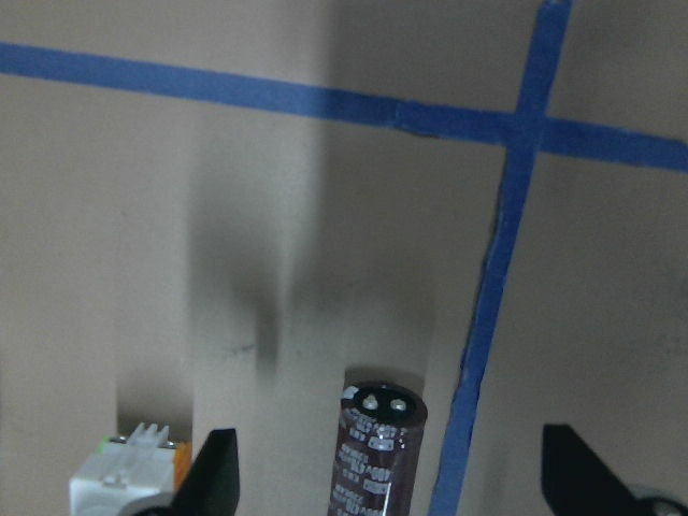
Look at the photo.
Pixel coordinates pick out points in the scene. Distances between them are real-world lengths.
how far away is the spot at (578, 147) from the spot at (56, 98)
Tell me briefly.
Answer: ~17.5 cm
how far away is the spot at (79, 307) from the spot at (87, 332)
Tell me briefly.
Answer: ~1.0 cm
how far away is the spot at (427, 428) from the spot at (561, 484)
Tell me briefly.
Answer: ~6.5 cm
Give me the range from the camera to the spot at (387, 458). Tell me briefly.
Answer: 16.5 cm, roughly.
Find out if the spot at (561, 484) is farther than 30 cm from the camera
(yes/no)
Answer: no
